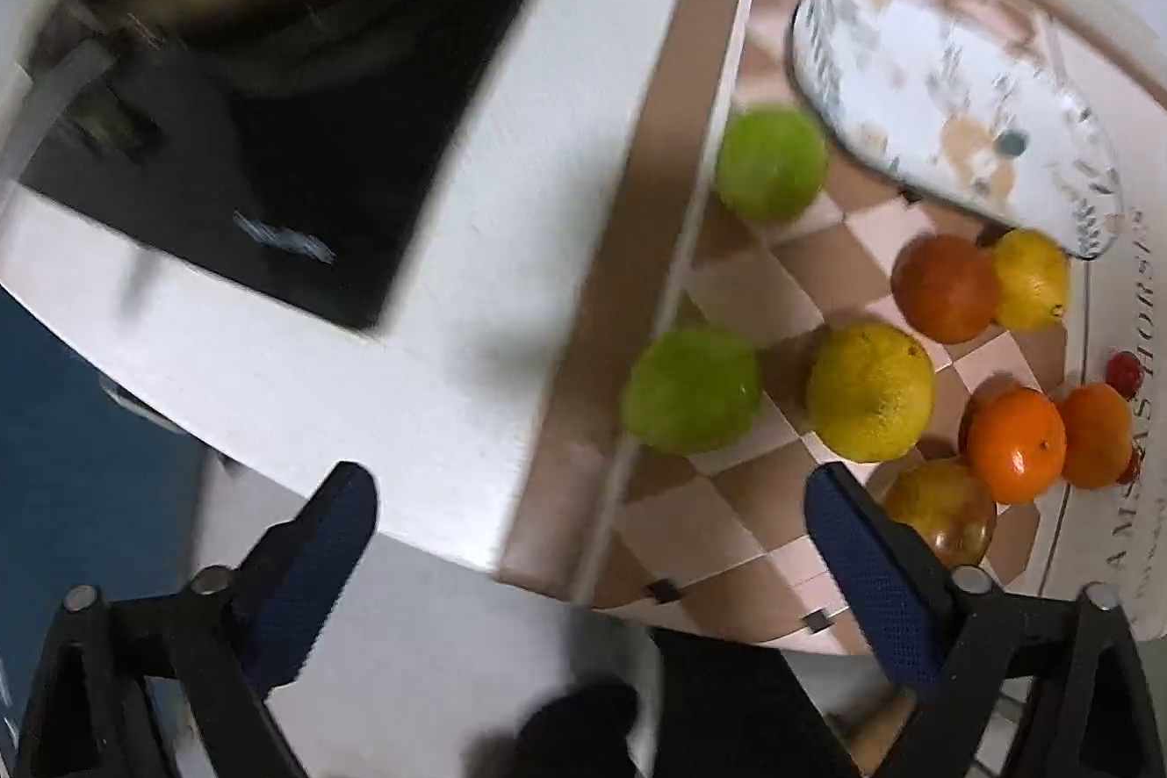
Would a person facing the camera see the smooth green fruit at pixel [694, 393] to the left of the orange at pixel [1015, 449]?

no

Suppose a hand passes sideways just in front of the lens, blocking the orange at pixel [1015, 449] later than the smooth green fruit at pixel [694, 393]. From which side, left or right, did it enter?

left

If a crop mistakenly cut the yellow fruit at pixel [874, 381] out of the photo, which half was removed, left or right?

right

